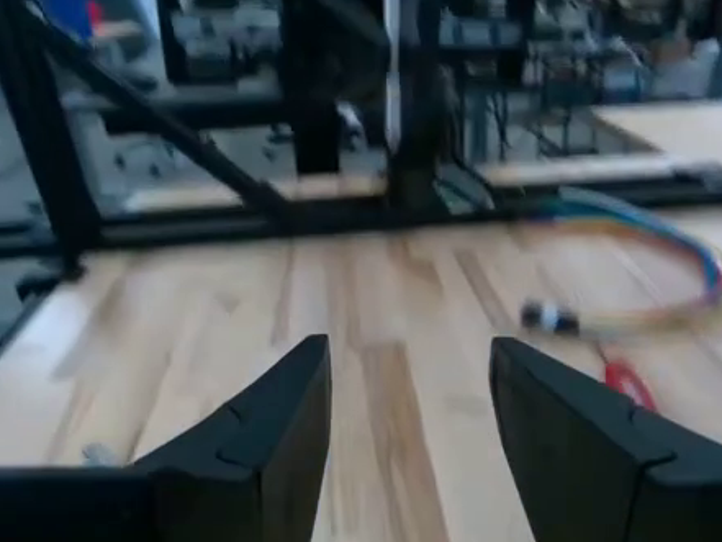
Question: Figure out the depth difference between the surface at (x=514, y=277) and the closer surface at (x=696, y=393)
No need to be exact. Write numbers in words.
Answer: fourteen centimetres

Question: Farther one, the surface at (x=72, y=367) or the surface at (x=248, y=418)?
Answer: the surface at (x=72, y=367)

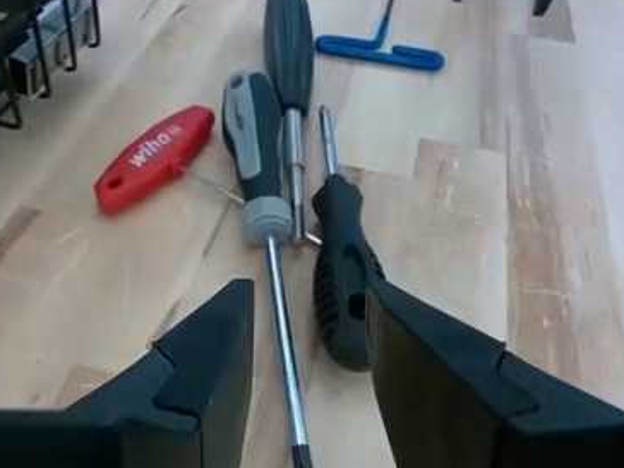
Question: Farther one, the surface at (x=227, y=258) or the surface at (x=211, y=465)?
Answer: the surface at (x=227, y=258)

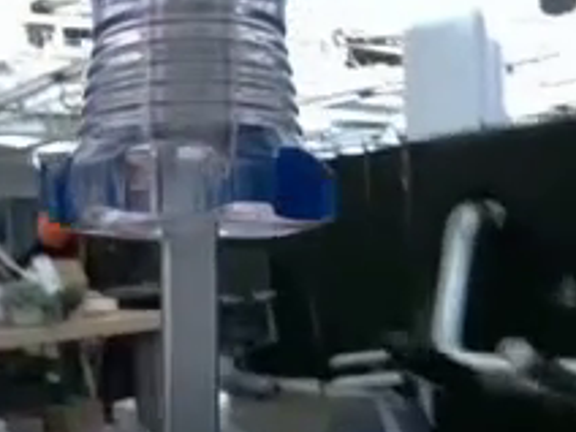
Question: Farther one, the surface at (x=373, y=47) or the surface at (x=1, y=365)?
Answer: the surface at (x=373, y=47)

